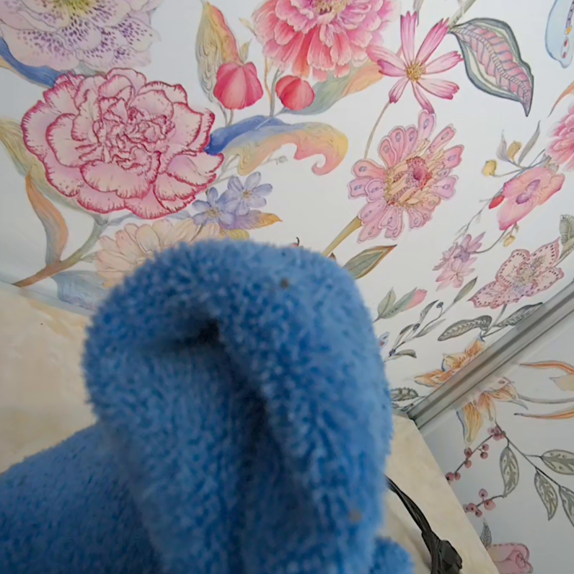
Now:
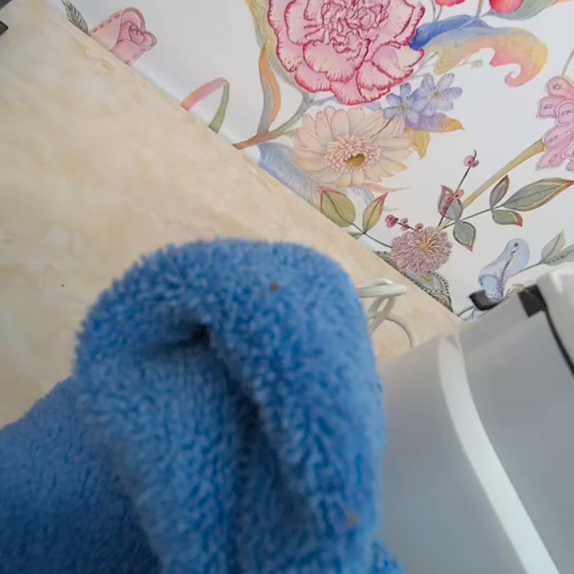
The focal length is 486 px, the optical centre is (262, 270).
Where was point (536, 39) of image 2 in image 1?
[334, 129]
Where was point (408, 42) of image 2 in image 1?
[204, 148]
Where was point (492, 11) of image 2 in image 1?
[286, 109]
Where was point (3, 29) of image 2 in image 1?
out of view
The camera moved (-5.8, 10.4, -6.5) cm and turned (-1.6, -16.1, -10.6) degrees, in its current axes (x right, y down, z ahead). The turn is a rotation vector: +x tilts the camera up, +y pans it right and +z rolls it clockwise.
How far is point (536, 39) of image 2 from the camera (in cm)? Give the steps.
In image 1: (334, 129)
Lens distortion: small, but non-square pixels can throw off triangulation
Estimated depth ≈ 48.1 cm
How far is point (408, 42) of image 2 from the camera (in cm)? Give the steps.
In image 1: (204, 148)
Lens distortion: small, but non-square pixels can throw off triangulation
Estimated depth ≈ 48.3 cm
